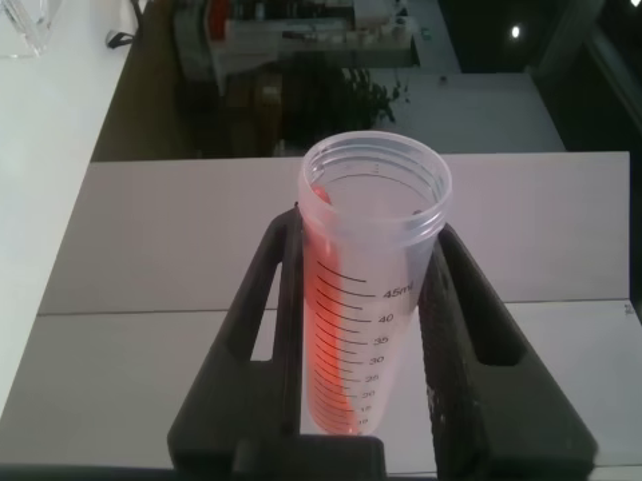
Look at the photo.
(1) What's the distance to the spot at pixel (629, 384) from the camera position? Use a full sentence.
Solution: The spot at pixel (629, 384) has a depth from the camera of 42.0 inches.
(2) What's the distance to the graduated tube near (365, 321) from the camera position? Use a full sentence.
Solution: The graduated tube near (365, 321) has a depth from the camera of 4.5 inches.
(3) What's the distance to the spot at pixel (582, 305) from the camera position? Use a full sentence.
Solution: The spot at pixel (582, 305) has a depth from the camera of 46.7 inches.
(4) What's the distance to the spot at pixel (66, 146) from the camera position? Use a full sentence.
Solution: The spot at pixel (66, 146) has a depth from the camera of 14.8 inches.
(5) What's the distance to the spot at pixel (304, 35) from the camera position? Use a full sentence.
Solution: The spot at pixel (304, 35) has a depth from the camera of 123.8 inches.
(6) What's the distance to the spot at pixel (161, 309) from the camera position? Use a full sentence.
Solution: The spot at pixel (161, 309) has a depth from the camera of 43.7 inches.
